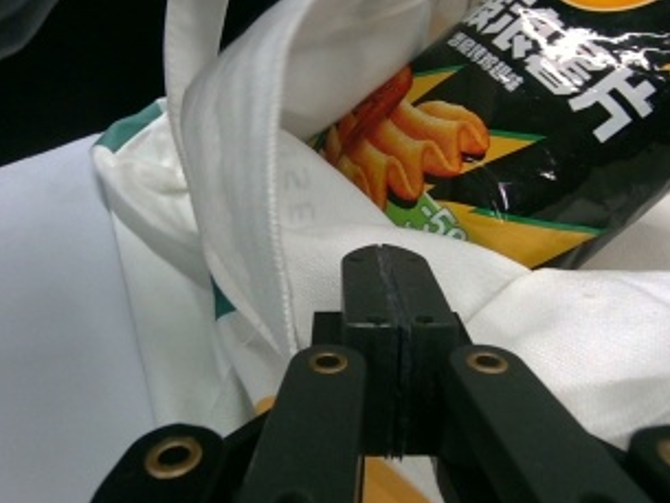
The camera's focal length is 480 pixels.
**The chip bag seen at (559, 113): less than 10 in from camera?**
yes

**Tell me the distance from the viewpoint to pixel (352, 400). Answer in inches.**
2.5 in

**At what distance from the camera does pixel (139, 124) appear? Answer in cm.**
30.2 cm

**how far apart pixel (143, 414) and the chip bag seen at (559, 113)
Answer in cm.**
19.9 cm

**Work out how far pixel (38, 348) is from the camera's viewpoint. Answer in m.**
0.221 m

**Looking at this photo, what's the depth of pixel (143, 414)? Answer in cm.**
19.8 cm

